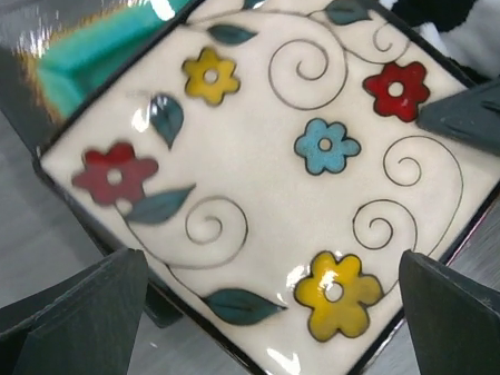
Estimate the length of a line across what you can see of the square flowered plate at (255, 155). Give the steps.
Real size ≈ 20.7 cm
Edges: (174, 291), (407, 29)
Apparent size = √((407 - 174)² + (291 - 29)²) = 351 px
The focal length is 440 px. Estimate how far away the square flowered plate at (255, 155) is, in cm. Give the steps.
Depth = focal length · real size / apparent size = 440 · 20.7 / 351 = 25.9 cm
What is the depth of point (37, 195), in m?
0.273
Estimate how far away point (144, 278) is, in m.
0.149
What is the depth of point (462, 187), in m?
0.256
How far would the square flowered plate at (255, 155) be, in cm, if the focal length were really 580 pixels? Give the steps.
Depth = focal length · real size / apparent size = 580 · 20.7 / 351 = 34.2 cm
